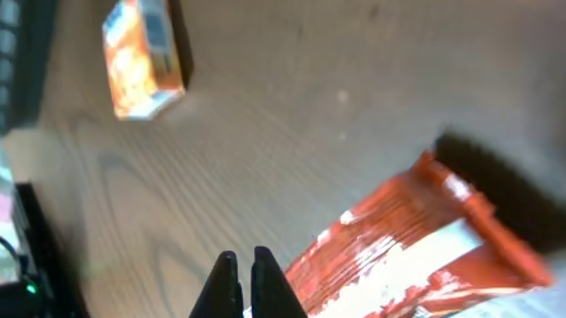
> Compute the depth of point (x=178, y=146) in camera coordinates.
Maybe 270 mm.
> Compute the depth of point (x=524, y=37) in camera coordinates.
Maybe 129 mm.
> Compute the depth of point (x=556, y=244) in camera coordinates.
Maybe 128 mm.
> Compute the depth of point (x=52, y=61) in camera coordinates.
Maybe 467 mm.
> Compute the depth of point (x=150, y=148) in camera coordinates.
Maybe 298 mm.
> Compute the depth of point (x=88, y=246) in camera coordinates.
Maybe 397 mm.
